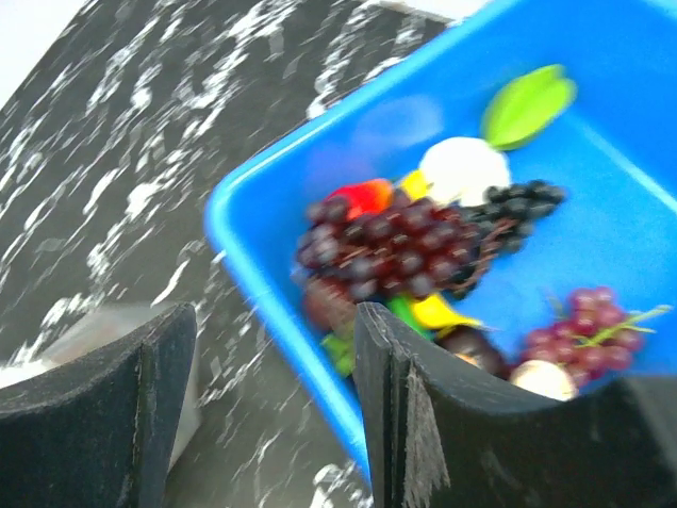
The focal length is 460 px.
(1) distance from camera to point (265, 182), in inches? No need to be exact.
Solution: About 14 inches
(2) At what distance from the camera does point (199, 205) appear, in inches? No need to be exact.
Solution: About 19 inches
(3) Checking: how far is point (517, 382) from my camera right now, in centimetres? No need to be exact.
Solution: About 34 centimetres
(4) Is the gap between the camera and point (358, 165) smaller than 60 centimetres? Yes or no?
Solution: Yes
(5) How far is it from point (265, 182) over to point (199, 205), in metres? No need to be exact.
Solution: About 0.16 metres
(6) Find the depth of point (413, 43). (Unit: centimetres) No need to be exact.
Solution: About 54 centimetres
